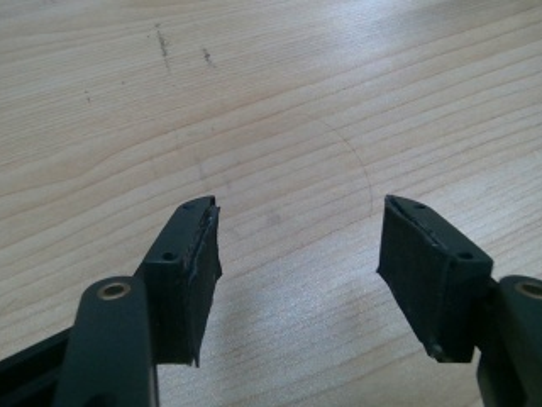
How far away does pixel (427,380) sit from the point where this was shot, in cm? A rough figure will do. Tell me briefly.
12 cm.
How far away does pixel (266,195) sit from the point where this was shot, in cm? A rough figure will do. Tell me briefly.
15 cm.
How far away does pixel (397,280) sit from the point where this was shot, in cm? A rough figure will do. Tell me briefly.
9 cm.
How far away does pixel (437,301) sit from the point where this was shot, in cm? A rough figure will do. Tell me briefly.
7 cm.
